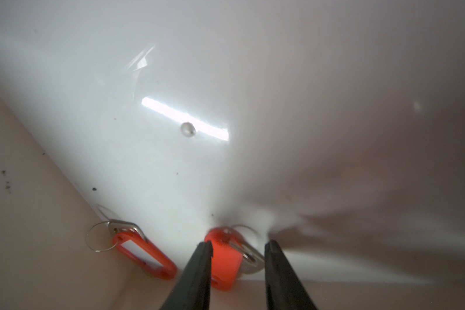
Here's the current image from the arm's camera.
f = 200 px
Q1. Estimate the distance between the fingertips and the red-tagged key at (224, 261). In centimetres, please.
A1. The gap is 1.2 centimetres.

